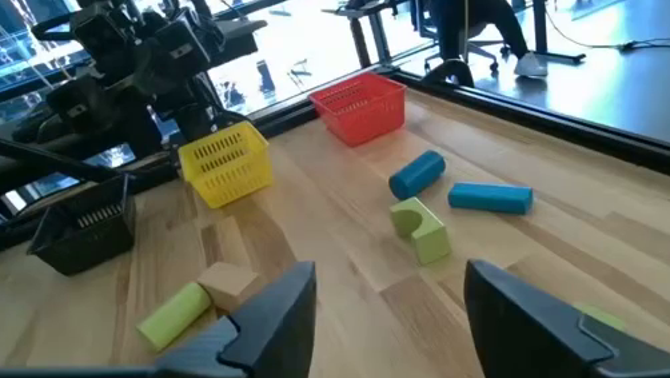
1. Can you see whether the surface at (172, 39) or the green arch at (418, 227) is farther from the camera?
The surface at (172, 39)
2. Which one is closer up, the surface at (19, 210) or the surface at (550, 318)?
The surface at (550, 318)
3. How far is the surface at (494, 233) from where the picture was taken?
Roughly 14.9 inches
4. Work out how far the surface at (453, 20) is from the camera's viewpoint.
Roughly 109.9 inches
